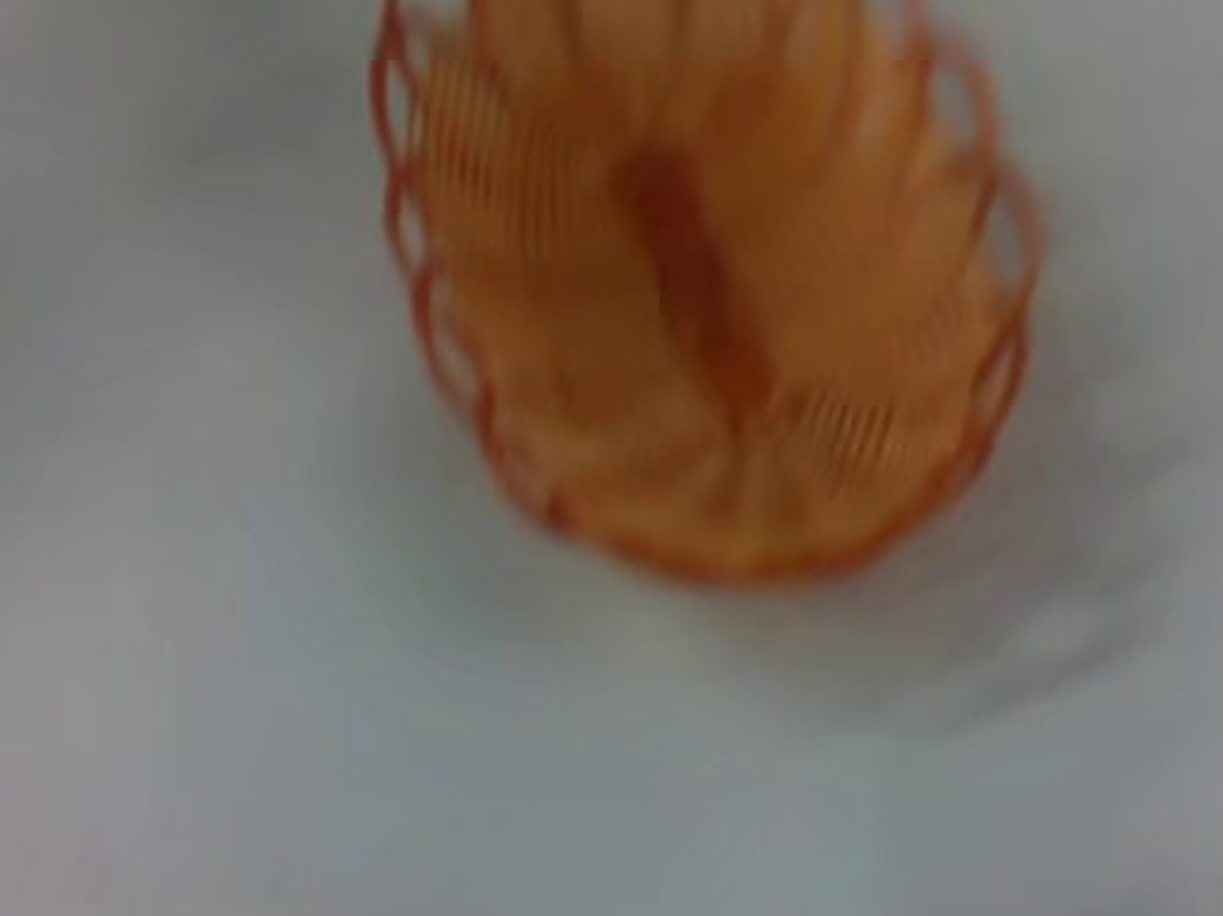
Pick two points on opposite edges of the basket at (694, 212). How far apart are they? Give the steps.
Real size ≈ 14.3 cm
Opposite edges: (408, 284), (1034, 284)
Apparent size = 1034 − 408 = 626 px
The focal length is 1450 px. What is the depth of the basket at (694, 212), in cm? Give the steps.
Depth = focal length × real size ÷ apparent size = 1450 × 14.3 ÷ 626 = 33.1 cm
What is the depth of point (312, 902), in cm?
29.8
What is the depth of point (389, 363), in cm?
34.1
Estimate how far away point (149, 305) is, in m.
0.354
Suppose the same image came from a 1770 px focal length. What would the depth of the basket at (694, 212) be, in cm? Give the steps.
Depth = focal length × real size ÷ apparent size = 1770 × 14.3 ÷ 626 = 40.4 cm
